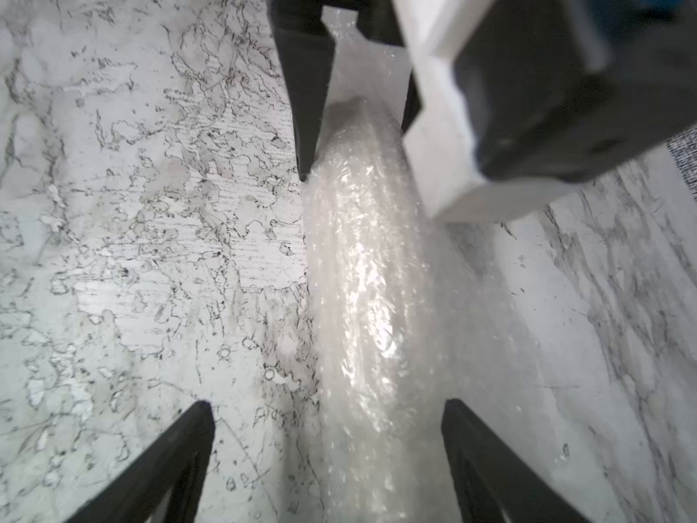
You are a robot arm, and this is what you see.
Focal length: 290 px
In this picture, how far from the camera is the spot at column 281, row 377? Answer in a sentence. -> It's roughly 16.6 centimetres from the lens.
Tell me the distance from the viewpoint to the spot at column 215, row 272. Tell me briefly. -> 17.2 centimetres, roughly.
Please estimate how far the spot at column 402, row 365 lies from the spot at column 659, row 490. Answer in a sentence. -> It comes to 24.9 centimetres.
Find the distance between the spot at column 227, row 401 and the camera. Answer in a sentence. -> It's roughly 15.4 centimetres from the lens.
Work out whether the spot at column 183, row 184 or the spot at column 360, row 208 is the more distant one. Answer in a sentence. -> The spot at column 183, row 184 is further away.
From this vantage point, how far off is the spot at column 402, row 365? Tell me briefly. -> Maybe 11.3 centimetres.
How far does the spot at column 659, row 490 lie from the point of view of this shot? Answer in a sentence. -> It's 22.1 centimetres away.
